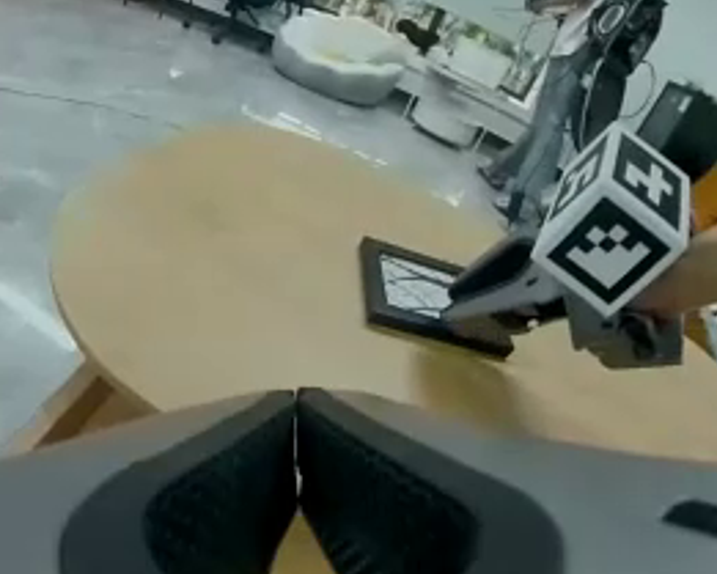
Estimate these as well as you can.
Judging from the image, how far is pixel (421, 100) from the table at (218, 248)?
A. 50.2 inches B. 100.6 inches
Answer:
B.
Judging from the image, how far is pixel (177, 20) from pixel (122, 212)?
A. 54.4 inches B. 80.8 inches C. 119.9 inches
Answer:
C.
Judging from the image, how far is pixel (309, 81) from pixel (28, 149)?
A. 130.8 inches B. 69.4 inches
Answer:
B.
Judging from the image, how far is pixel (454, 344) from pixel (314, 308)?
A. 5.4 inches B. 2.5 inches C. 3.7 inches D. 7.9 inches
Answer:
A.
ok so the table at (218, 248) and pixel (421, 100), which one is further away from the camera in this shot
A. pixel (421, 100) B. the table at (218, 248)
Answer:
A.
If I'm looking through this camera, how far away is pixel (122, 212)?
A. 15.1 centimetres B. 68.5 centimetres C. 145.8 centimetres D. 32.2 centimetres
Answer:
D.
